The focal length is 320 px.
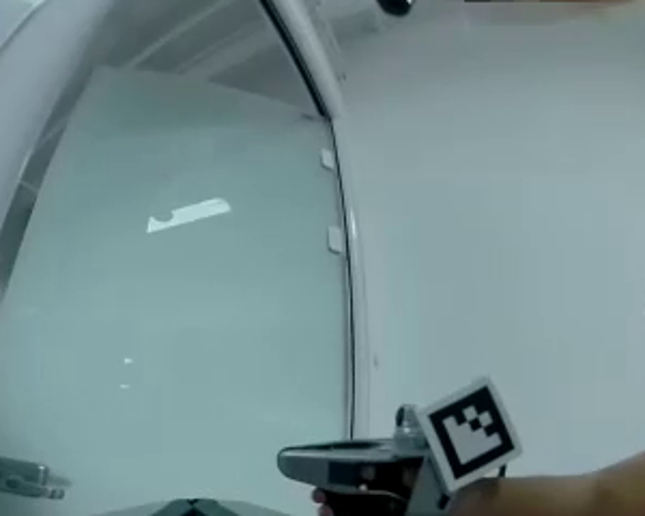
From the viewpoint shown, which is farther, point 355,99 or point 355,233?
point 355,99

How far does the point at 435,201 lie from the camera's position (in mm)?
1386

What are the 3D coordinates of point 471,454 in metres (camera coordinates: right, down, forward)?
(0.119, 0.131, 0.220)

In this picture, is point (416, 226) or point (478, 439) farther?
point (416, 226)

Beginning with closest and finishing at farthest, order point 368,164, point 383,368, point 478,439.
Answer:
point 478,439 < point 383,368 < point 368,164

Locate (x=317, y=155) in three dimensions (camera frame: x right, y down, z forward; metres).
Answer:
(-0.008, -0.357, 1.212)

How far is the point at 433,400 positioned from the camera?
40.21 inches

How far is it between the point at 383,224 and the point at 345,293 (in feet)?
1.557

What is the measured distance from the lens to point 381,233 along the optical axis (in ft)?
4.499

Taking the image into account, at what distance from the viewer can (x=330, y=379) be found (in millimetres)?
839

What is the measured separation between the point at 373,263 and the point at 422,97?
3.078 ft

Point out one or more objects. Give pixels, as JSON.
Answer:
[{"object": "door handle", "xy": [11, 476]}]

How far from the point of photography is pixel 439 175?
143.9 centimetres

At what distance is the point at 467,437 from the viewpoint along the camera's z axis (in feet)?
0.744

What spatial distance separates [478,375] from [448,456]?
36.66 inches

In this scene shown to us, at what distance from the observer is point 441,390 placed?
1031 mm

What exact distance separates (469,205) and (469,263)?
0.800 ft

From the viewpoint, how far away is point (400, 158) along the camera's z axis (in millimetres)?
1536
